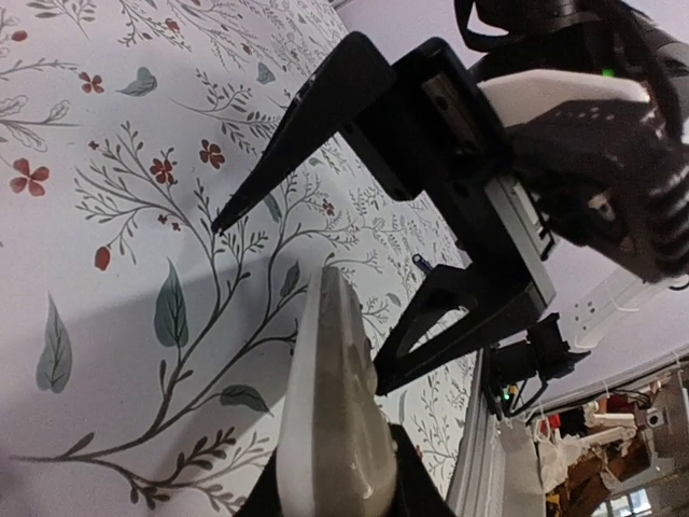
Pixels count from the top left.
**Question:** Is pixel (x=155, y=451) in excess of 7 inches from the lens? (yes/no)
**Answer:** No.

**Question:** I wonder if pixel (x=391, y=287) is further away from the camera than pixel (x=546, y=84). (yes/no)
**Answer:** Yes.

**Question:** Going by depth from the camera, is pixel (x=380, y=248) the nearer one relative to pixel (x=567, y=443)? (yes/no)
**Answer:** Yes.

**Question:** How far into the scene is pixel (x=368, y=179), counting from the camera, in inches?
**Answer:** Roughly 14 inches.

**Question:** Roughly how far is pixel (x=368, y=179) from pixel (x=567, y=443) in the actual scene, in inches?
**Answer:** Roughly 34 inches.

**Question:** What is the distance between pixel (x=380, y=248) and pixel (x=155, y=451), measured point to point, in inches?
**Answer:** Roughly 10 inches.

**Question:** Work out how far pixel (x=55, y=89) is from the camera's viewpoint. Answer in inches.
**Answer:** Roughly 4 inches.

